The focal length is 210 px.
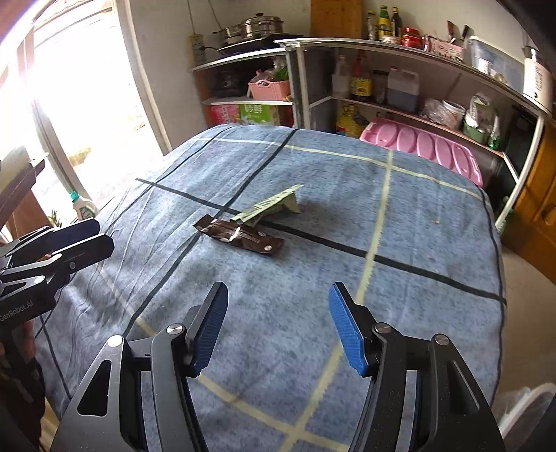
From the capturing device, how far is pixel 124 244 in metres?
0.228

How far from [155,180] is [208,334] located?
33.0 centimetres

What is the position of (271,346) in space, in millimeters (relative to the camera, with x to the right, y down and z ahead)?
(-3, 81, 139)

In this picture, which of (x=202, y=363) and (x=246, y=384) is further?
(x=246, y=384)

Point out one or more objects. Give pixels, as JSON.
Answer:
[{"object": "trash bin", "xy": [528, 403]}]

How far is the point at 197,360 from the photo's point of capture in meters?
0.062

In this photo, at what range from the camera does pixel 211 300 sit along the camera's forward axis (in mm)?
95

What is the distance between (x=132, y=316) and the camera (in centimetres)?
16.3

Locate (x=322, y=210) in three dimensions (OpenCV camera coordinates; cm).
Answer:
(4.8, -2.5, 22.3)

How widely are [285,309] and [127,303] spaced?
161mm

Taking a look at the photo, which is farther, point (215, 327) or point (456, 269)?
point (456, 269)

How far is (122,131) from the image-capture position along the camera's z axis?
6.609ft

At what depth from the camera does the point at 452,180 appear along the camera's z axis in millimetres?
225

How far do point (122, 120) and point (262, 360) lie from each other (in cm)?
314.0

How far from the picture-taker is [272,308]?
159 mm

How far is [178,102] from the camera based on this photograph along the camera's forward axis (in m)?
1.032

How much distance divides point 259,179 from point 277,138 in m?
0.118

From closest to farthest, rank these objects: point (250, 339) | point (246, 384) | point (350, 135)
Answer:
point (246, 384)
point (250, 339)
point (350, 135)
